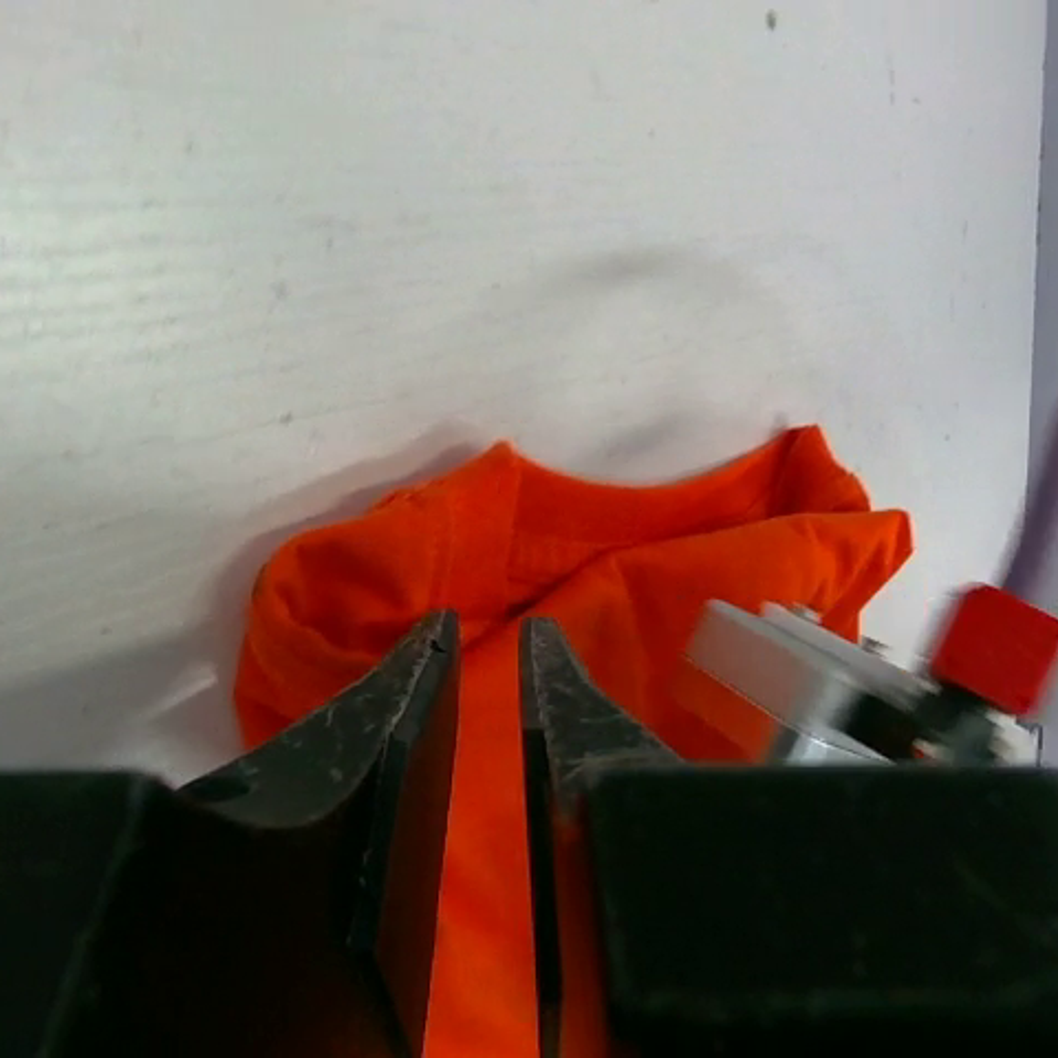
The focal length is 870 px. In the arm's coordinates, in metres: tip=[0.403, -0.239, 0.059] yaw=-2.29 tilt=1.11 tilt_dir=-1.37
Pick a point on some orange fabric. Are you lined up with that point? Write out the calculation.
Orange fabric: at (499, 541)
Where the gripper would land if lowered straight down: (385, 616)
Gap right in the image ≈ 0.033 m
Gap up in the image ≈ 0.012 m
Image right, in the arm's axes = (cos(yaw), sin(yaw)) = (cos(-2.29), sin(-2.29)) = (-0.659, -0.752)
Image up, in the arm's axes = (-sin(yaw), cos(yaw)) = (0.752, -0.659)
Move = gap right × image right + gap up × image up = 0.033 × (-0.659, -0.752) + 0.012 × (0.752, -0.659) = (-0.013, -0.033) m
Goal = tip + move = (0.403, -0.239) + (-0.013, -0.033) = (0.390, -0.272) m
Distance to move = √((-0.013)² + (-0.033)²) = 0.035 m
Lined up (within 0.02 m)? 0.035 ≥ 0.02, so no
